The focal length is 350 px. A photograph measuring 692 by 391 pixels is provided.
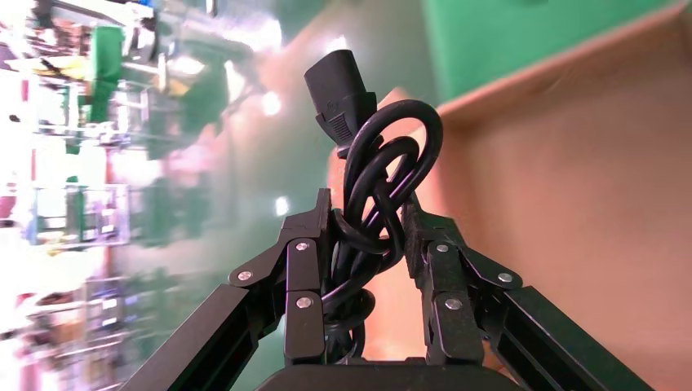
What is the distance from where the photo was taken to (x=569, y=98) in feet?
0.922

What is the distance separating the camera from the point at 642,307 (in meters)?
0.267

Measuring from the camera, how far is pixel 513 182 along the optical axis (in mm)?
327

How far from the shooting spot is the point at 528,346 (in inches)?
3.70

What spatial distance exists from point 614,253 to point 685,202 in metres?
0.056

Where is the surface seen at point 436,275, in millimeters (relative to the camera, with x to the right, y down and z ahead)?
(29, 24, 105)

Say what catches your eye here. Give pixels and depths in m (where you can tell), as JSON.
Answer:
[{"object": "box floor", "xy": [571, 212], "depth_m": 0.292}, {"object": "power cord", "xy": [376, 183]}]

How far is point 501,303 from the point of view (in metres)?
0.102

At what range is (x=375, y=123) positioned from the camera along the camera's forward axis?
0.444 ft

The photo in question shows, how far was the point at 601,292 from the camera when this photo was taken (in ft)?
0.938

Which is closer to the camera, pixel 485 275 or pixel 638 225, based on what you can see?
pixel 485 275

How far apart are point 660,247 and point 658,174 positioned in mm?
51

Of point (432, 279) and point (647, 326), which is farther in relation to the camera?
point (647, 326)

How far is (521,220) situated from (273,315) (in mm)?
284

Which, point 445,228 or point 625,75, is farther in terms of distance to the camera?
point 625,75

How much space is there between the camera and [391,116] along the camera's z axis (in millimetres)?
135

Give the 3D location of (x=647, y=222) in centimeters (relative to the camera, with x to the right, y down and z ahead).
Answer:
(21.8, 2.0, 25.5)

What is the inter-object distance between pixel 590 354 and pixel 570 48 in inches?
10.85
